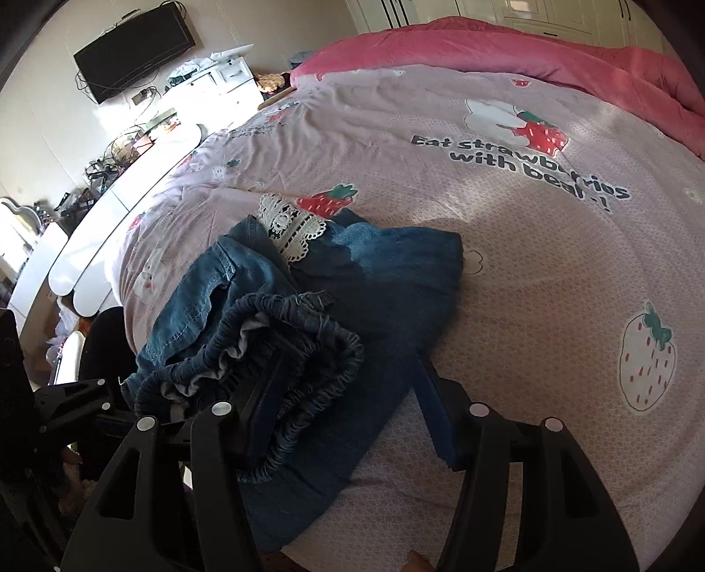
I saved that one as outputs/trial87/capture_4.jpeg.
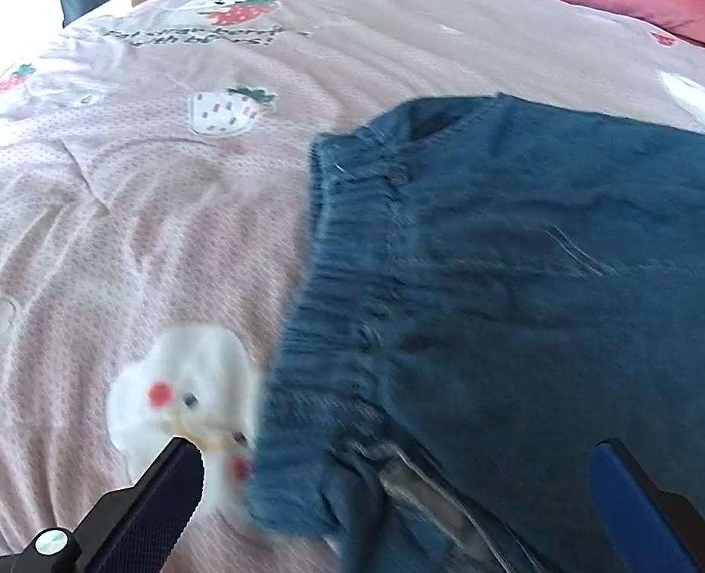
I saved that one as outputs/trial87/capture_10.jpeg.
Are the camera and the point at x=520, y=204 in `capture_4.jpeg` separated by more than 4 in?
yes
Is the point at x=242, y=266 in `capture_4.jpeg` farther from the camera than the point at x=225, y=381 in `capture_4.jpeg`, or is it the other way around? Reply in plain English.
Comparing the point at x=225, y=381 in `capture_4.jpeg` and the point at x=242, y=266 in `capture_4.jpeg`, the more distant object is the point at x=242, y=266 in `capture_4.jpeg`.
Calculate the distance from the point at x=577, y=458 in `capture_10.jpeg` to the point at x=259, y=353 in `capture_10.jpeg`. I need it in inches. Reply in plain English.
The direct distance between the point at x=577, y=458 in `capture_10.jpeg` and the point at x=259, y=353 in `capture_10.jpeg` works out to 4.9 in.
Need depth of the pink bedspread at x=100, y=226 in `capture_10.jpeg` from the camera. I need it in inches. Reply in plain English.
The camera is separated from the pink bedspread at x=100, y=226 in `capture_10.jpeg` by 9.1 in.
